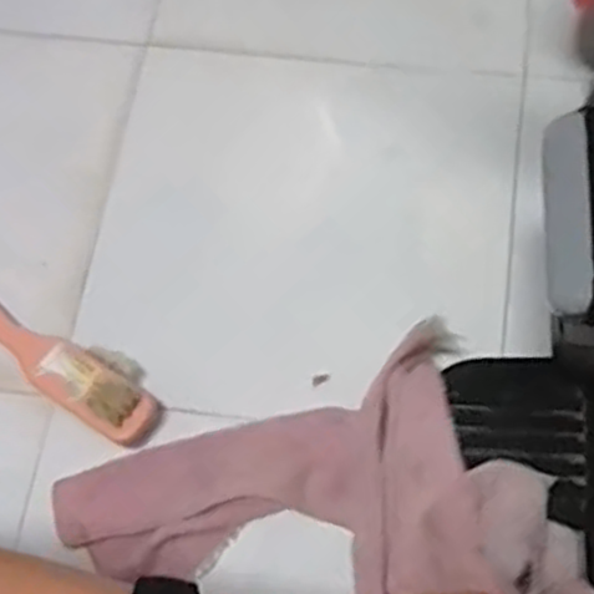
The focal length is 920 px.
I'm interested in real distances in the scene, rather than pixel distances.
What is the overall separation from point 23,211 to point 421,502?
43.5 cm

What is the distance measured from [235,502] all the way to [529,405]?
195mm

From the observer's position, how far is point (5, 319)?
0.630m

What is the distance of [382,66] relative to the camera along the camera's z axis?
0.736 m

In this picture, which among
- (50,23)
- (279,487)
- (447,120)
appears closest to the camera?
(279,487)

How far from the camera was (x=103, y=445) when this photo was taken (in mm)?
600

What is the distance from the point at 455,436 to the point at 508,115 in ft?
1.035

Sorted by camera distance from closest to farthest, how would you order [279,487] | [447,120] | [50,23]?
1. [279,487]
2. [447,120]
3. [50,23]

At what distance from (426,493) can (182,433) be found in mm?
197

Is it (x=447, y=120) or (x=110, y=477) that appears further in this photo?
(x=447, y=120)

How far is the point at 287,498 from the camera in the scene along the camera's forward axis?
580 millimetres

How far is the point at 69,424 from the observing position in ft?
1.977

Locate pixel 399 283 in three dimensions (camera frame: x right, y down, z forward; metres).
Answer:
(0.082, -0.011, 0.736)

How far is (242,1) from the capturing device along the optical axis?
750 millimetres

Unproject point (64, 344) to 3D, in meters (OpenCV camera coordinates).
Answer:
(-0.155, 0.032, 0.620)

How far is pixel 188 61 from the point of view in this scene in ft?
2.429

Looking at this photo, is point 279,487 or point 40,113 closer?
point 279,487

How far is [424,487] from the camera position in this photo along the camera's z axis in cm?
48.4

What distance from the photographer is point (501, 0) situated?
0.731m

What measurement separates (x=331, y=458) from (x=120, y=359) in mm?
154

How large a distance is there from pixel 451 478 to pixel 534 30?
39.8cm

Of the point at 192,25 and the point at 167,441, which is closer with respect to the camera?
the point at 167,441

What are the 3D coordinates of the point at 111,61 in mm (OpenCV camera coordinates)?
(-147, -186, 750)
